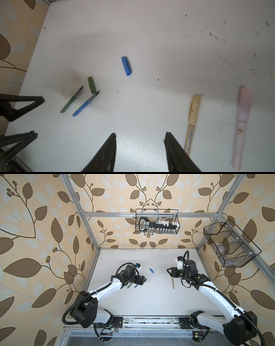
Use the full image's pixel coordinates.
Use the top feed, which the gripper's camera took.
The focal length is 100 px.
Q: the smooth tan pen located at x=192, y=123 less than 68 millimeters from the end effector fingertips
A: No
